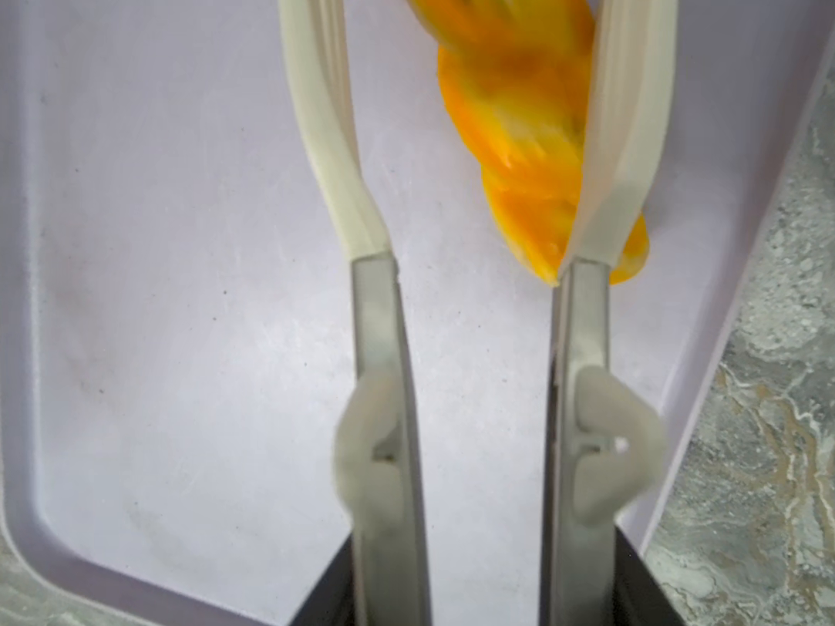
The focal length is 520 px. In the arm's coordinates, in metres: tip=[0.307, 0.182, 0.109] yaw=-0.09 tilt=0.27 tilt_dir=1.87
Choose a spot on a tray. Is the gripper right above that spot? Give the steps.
Tray: pixel (157, 289)
Spot straight below the gripper: (534, 349)
Gap right in the picture ≈ -0.150 m
Gap up in the picture ≈ 0.015 m
Picture right, in the arm's axes = (cos(yaw), sin(yaw)) = (cos(-0.09), sin(-0.09)) = (0.996, -0.090)
Picture up, in the arm's axes = (-sin(yaw), cos(yaw)) = (0.090, 0.996)
Move = gap right * picture right + gap up * picture up = -0.150 * (0.996, -0.090) + 0.015 * (0.090, 0.996) = (-0.148, 0.028) m
Goal = tip + move = (0.307, 0.182) + (-0.148, 0.028) = (0.159, 0.210) m
Length of the move = sqrt((-0.148)^2 + 0.028^2) = 0.151 m
Lined up (within 0.02 m)? 0.151 >= 0.02, so no
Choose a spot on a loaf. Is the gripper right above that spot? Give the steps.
Loaf: pixel (477, 18)
Spot straight below the gripper: (534, 349)
Gap right in the picture ≈ -0.016 m
Gap up in the picture ≈ 0.099 m
Picture right, in the arm's axes = (cos(yaw), sin(yaw)) = (cos(-0.09), sin(-0.09)) = (0.996, -0.090)
Picture up, in the arm's axes = (-sin(yaw), cos(yaw)) = (0.090, 0.996)
Move = gap right * picture right + gap up * picture up = -0.016 * (0.996, -0.090) + 0.099 * (0.090, 0.996) = (-0.007, 0.100) m
Goal = tip + move = (0.307, 0.182) + (-0.007, 0.100) = (0.300, 0.282) m
Length of the move = sqrt((-0.007)^2 + 0.100^2) = 0.100 m
Lined up (within 0.02 m)? 0.100 >= 0.02, so no
